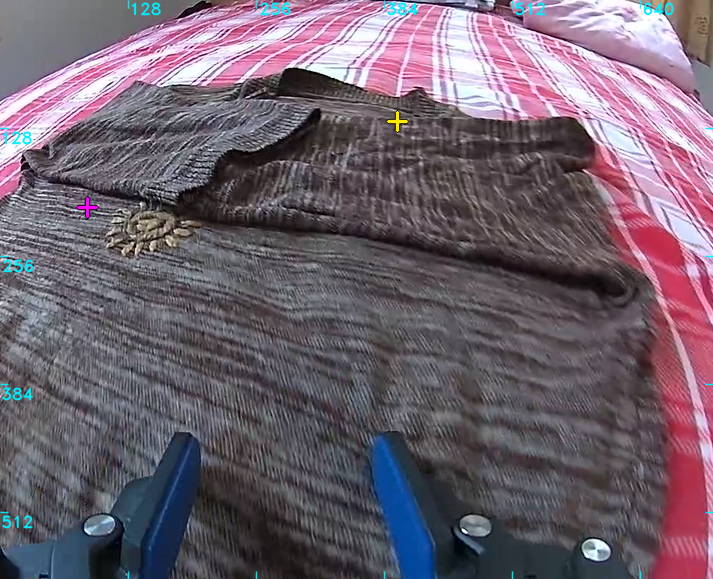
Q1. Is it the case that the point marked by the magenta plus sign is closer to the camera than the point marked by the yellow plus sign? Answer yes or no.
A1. Yes.

